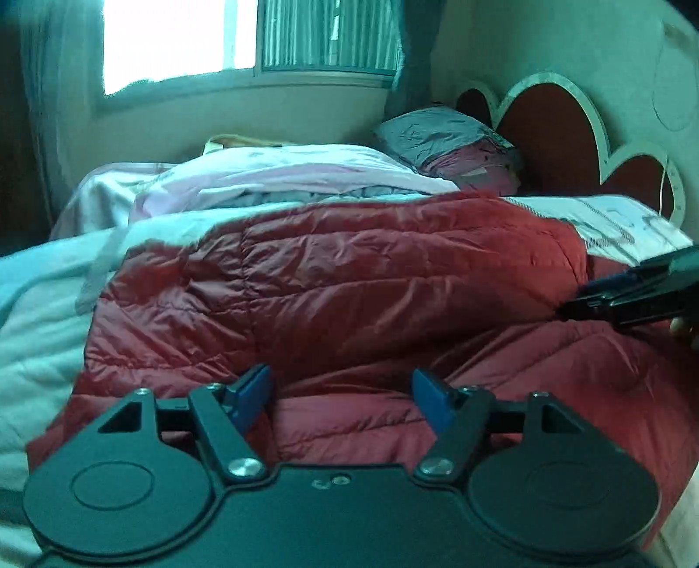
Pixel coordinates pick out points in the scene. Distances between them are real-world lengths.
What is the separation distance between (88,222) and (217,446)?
77.0 centimetres

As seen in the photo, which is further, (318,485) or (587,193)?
(587,193)

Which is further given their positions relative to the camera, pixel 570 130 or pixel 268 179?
pixel 570 130

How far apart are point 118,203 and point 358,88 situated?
52.27 inches

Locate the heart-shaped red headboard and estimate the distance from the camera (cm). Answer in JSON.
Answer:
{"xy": [555, 136], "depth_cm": 105.2}

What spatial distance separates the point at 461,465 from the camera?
0.06 m

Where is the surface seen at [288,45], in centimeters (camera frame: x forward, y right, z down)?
(123.1, -27.5, -120.6)

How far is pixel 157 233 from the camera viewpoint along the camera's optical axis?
0.854ft

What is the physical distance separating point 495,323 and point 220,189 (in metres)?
0.38

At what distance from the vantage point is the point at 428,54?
1.33 meters

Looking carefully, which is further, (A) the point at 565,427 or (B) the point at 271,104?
(B) the point at 271,104

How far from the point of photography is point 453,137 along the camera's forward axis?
3.869 feet

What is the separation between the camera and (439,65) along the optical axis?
1394 mm

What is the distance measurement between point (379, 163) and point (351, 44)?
50.27 inches

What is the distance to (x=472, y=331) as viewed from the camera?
0.19m

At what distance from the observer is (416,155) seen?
120.0cm

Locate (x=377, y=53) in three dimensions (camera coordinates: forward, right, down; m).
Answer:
(1.377, 0.168, -1.273)

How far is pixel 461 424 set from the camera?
7.8 cm
